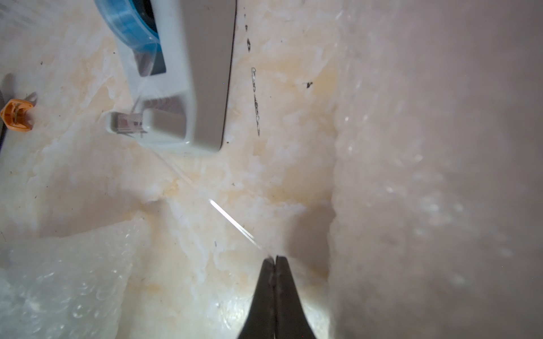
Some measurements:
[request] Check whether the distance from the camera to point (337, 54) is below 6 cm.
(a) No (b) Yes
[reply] (a) No
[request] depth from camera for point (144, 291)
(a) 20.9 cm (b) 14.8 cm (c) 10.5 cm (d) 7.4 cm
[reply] (b) 14.8 cm
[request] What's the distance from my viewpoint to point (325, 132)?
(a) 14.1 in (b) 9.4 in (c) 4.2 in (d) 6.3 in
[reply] (c) 4.2 in
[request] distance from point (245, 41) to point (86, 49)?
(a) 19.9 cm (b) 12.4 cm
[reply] (a) 19.9 cm
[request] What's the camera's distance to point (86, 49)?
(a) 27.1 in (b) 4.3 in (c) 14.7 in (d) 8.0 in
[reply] (d) 8.0 in
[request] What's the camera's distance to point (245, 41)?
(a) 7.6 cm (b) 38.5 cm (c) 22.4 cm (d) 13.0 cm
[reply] (d) 13.0 cm
